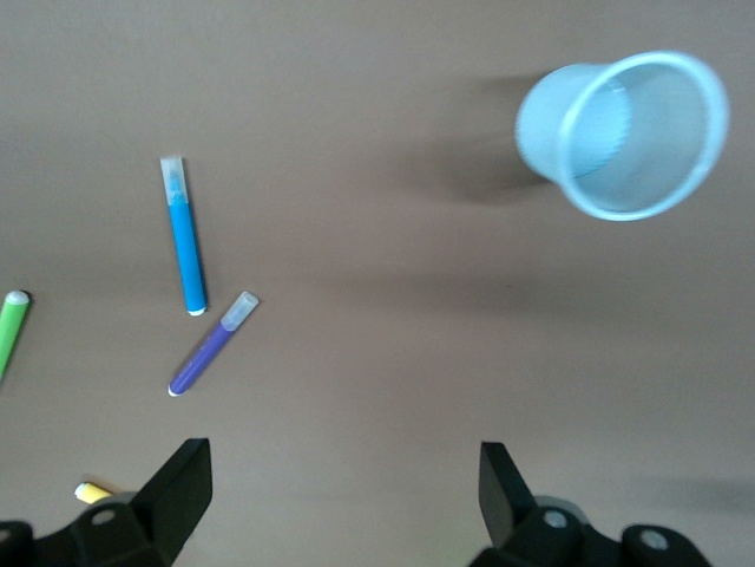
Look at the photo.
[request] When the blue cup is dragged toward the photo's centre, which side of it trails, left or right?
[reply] right
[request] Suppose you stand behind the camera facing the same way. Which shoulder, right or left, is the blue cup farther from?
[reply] left
